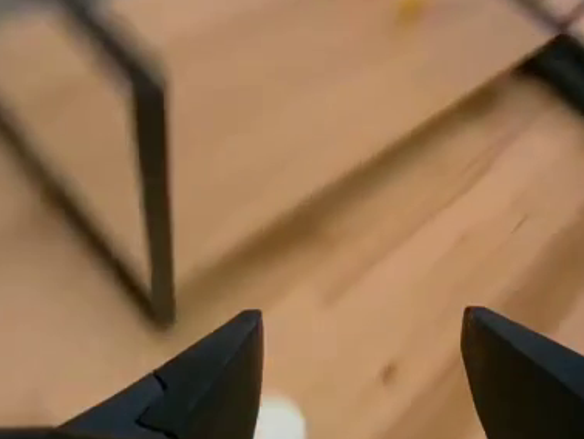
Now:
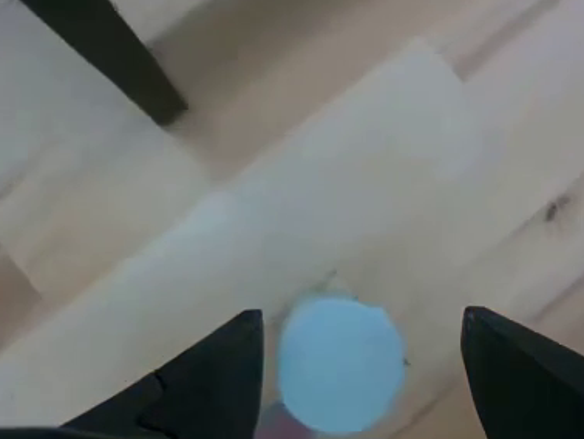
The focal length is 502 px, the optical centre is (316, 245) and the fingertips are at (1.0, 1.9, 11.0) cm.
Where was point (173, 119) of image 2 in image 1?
[166, 329]
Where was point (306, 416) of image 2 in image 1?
out of view
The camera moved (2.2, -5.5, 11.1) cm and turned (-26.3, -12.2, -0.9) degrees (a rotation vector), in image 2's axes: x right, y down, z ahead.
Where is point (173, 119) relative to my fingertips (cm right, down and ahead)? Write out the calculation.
Match in image 1: (166, 329)
Lens distortion: small
Corrected for the turn = (166, 329) rotated by (26.3, 12.2, 0.9) degrees = (277, 92)
Parallax in x = 277 - 173 = 104 px
Pixels from centre = 277 - 316 = -39 px
Depth = (focal length * move right - pixels from centre * move ahead) / parallax = (502 * 2.2 - (-39) * 11.1) / 104 = (1104.4 - (-432.9)) / 104 = 1537.3 / 104 = 14.8 cm
Right of the camera = (x - centre x) * depth / focal length = (173 - 316) * 14.8 / 502 = -4.2 cm
Down from the camera = (y - centre y) * depth / focal length = (119 - 245) * 14.8 / 502 = -3.7 cm
From the fingertips = (right, down, depth) - fingertips = (-4.2, -3.7, 14.8) - (1.0, 1.9, 11.0) = (-5.2, -5.6, 3.8) cm
Between the fingers? no
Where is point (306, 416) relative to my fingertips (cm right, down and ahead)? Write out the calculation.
Match in image 1: out of view, so can't triangulate
Estimated depth ~ 9.5 cm
Right of the camera = (x - centre x) * depth / focal length = (306 - 316) * 9.5 / 502 = -0.2 cm
Down from the camera = (y - centre y) * depth / focal length = (416 - 245) * 9.5 / 502 = 3.2 cm
From the fingertips = (right, down, depth) - fingertips = (-0.2, 3.2, 9.5) - (1.0, 1.9, 11.0) = (-1.2, 1.3, -1.5) cm
Between the fingers? yes
